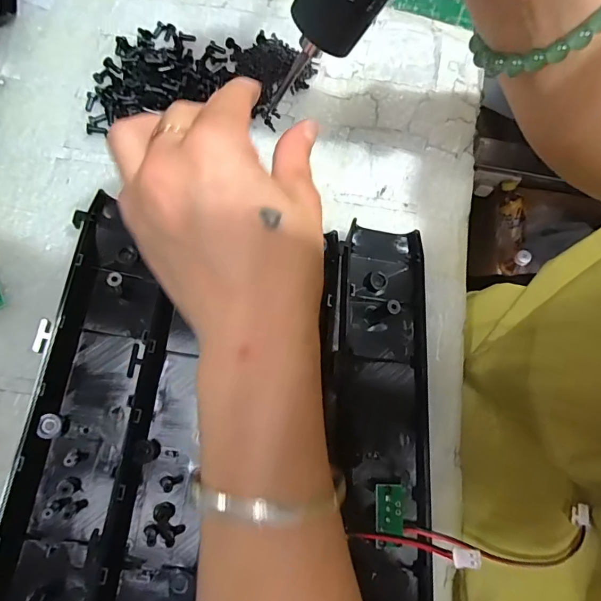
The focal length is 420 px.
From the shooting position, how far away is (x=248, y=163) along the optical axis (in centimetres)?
15.4

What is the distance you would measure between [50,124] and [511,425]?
36.0 cm

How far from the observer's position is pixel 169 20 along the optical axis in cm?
31.7

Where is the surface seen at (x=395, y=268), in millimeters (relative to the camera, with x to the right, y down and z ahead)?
(61, -21, 274)

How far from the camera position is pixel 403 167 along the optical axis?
298 millimetres

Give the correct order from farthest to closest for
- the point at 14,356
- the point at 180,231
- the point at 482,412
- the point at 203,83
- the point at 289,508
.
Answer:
the point at 203,83, the point at 482,412, the point at 14,356, the point at 180,231, the point at 289,508

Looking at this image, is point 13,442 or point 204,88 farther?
point 204,88

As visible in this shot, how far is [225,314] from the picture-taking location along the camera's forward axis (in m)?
0.151

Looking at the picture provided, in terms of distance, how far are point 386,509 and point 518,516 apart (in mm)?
73

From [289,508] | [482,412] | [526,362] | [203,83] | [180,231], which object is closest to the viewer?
[289,508]

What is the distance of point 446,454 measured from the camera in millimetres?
251

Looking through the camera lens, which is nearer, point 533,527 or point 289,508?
point 289,508

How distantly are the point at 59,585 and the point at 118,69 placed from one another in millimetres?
321

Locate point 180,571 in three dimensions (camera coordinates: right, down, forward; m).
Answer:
(-0.063, 0.142, 0.222)

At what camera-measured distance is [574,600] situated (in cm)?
19.2

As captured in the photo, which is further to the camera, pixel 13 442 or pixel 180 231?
pixel 13 442

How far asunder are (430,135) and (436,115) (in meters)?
0.019

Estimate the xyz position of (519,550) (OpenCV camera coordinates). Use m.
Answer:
(0.113, 0.129, 0.219)

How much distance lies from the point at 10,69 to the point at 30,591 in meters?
0.330

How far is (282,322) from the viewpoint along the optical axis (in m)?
0.147

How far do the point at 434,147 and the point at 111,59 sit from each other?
0.788 feet

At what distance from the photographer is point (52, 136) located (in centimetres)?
28.9

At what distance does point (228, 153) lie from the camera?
0.498 ft
